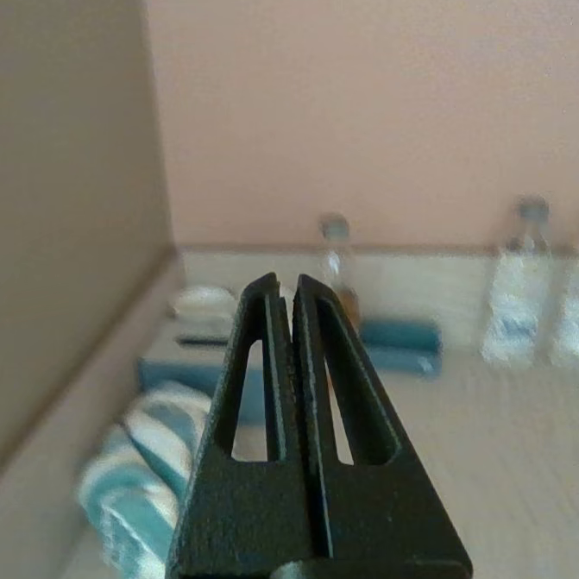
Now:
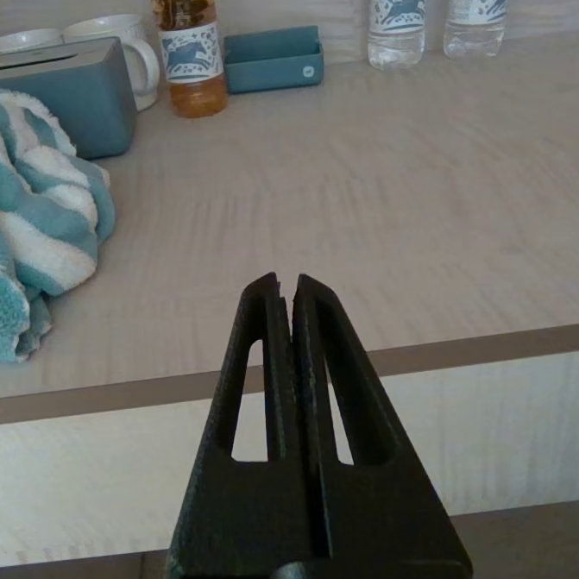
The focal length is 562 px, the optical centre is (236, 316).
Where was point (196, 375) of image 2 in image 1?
out of view
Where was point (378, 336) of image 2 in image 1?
out of view
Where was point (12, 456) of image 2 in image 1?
out of view
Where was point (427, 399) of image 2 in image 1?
out of view
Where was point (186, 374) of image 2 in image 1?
out of view
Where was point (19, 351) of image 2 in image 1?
out of view
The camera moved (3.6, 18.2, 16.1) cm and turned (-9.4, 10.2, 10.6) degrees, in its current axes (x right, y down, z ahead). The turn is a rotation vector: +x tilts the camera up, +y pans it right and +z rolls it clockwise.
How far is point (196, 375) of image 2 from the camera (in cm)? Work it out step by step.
Match in image 1: out of view, so can't triangulate
Estimated depth ≈ 29.6 cm
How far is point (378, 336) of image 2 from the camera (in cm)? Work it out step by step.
Match in image 1: out of view, so can't triangulate
Estimated depth ≈ 30.2 cm
